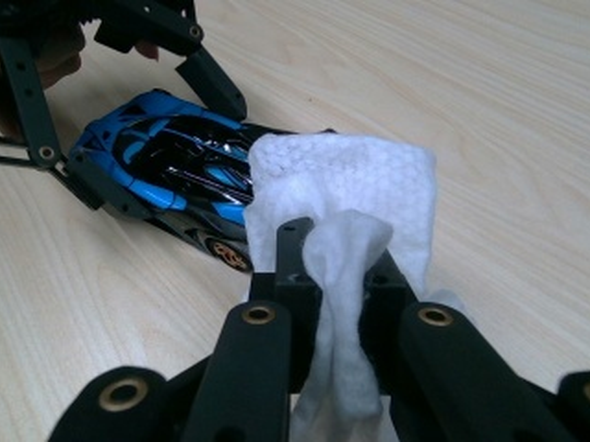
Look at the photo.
### Figure out the depth difference between point column 327, row 54 and the closer point column 517, row 210
In m, please. Tell me briefly.
Close to 0.083 m.

### Figure out the depth difference between point column 386, row 323 and the closer point column 259, row 422
In m, please. Tell me briefly.
Close to 0.032 m.

### Figure out the depth difference between point column 4, row 186 and the closer point column 200, row 35
In m, please. Tell me briefly.
Close to 0.030 m.

